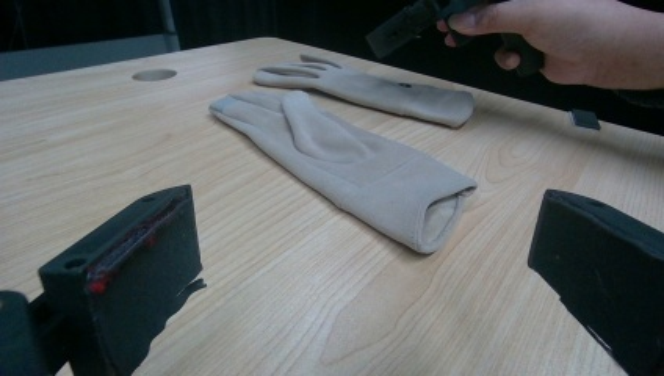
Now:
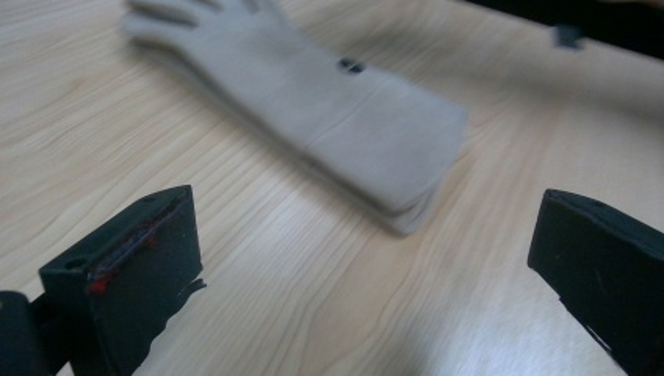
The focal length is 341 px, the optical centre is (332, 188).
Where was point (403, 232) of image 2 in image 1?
[423, 258]
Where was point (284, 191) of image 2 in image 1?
[320, 220]
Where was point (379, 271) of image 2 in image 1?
[399, 286]
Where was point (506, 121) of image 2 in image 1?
[524, 179]
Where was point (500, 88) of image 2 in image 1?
[519, 154]
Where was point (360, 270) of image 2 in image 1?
[382, 283]
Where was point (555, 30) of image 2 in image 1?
[571, 114]
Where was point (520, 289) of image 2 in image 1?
[534, 312]
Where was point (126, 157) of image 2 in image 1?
[196, 187]
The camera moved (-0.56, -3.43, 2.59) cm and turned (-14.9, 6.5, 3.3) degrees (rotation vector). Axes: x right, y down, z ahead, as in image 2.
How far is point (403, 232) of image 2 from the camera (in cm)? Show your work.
Match in image 1: (423, 258)
Lens distortion: small
Corrected for the turn = (423, 258) rotated by (14.9, -6.5, -3.3) degrees = (382, 164)
Disparity in y = 164 − 232 = -68 px
Pixels from centre = 164 − 188 = -24 px
Depth = (focal length × move down − pixels from centre × move ahead) ÷ disparity = (341 × (-3.43) − (-24) × 2.59) ÷ (-68) = (-1169.63 − (-62.16)) ÷ (-68) = -1107.47 ÷ (-68) = 16.3 cm
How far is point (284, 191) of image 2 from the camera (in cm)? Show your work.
Match in image 1: (320, 220)
Lens distortion: small
Corrected for the turn = (320, 220) rotated by (14.9, -6.5, -3.3) degrees = (280, 132)
Disparity in y = 132 − 191 = -59 px
Pixels from centre = 132 − 188 = -56 px
Depth = (focal length × move down − pixels from centre × move ahead) ÷ disparity = (341 × (-3.43) − (-56) × 2.59) ÷ (-59) = (-1169.63 − (-145.04)) ÷ (-59) = -1024.59 ÷ (-59) = 17.4 cm
